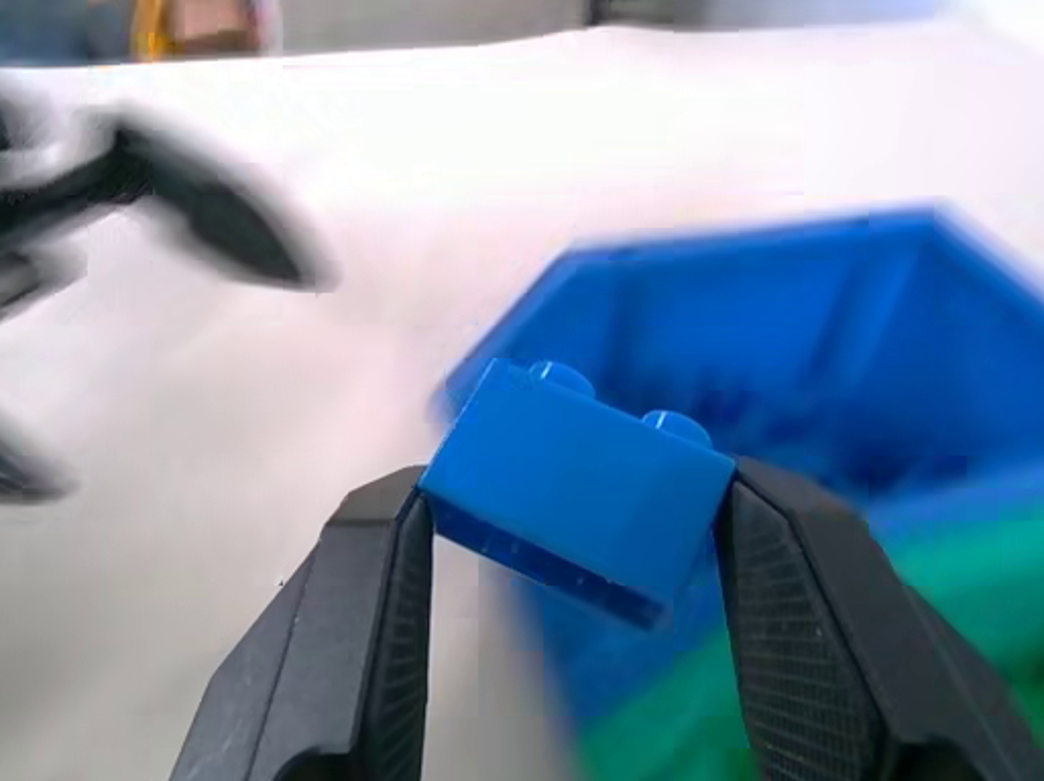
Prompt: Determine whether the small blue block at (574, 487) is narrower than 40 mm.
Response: Yes

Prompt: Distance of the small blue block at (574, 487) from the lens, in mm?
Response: Approximately 94 mm

